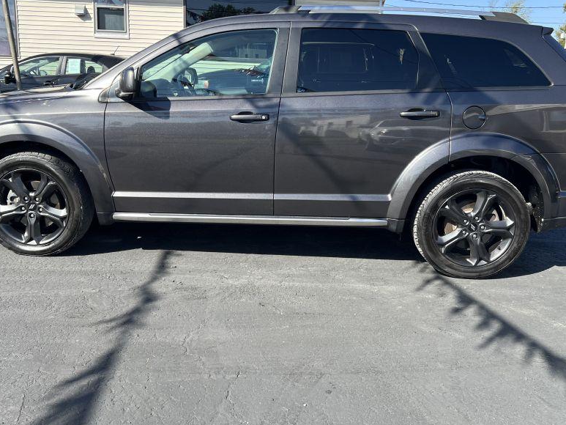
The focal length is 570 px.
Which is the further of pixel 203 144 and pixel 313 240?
pixel 313 240

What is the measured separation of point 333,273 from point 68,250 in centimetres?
225

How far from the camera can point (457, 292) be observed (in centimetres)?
431

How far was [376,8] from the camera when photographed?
4.62 metres

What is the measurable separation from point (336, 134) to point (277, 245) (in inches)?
53.2

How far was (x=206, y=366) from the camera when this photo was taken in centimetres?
313

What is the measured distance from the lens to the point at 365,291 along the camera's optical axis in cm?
422

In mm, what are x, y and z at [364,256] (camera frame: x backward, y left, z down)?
(-4992, -707, 378)

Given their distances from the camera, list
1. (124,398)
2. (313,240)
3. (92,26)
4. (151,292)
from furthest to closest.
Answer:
(92,26) → (313,240) → (151,292) → (124,398)

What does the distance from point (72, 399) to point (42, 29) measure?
47.6ft

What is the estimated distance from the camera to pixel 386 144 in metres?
4.31

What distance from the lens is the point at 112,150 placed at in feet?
14.3

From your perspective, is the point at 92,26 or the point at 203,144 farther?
the point at 92,26

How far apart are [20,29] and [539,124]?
1449 cm

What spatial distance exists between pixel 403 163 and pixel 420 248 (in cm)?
70

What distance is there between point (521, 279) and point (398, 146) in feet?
4.87

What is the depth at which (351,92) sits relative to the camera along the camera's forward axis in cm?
433

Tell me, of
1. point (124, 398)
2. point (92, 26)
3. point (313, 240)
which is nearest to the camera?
point (124, 398)

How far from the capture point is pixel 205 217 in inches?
176

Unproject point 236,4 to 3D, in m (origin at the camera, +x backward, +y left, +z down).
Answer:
(-15.39, 1.29, -5.71)

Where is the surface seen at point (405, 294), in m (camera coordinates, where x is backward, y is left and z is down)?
(-4.21, -0.89, 0.60)

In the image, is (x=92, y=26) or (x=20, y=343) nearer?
(x=20, y=343)

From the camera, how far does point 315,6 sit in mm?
4651
